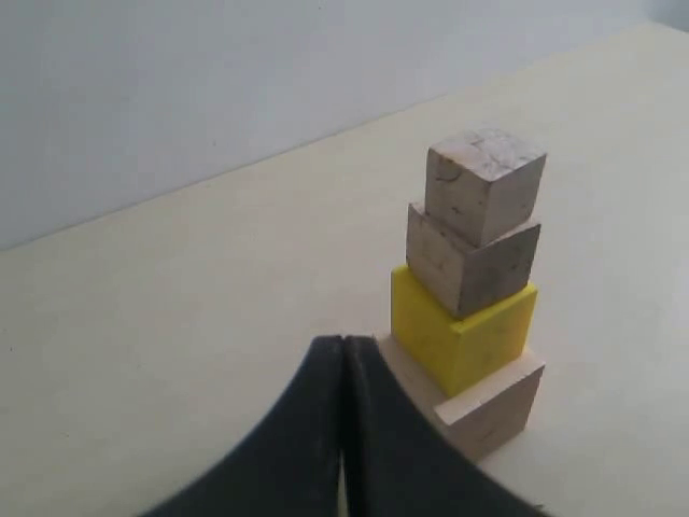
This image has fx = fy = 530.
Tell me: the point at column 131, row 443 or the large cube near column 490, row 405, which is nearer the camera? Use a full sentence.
From the camera's viewpoint, the closer of the point at column 131, row 443 and the large cube near column 490, row 405 is the large cube near column 490, row 405.
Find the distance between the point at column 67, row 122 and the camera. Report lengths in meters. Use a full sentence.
The point at column 67, row 122 sits 0.55 meters from the camera.
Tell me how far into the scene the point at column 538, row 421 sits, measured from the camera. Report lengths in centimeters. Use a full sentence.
The point at column 538, row 421 has a depth from the camera of 40 centimeters.
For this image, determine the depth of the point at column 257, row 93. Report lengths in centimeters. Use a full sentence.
From the viewpoint of this photo, the point at column 257, row 93 is 64 centimeters away.
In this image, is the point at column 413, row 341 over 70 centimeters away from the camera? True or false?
false
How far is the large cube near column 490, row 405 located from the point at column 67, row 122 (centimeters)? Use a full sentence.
Going straight from the large cube near column 490, row 405 to the point at column 67, row 122 covers 49 centimeters.
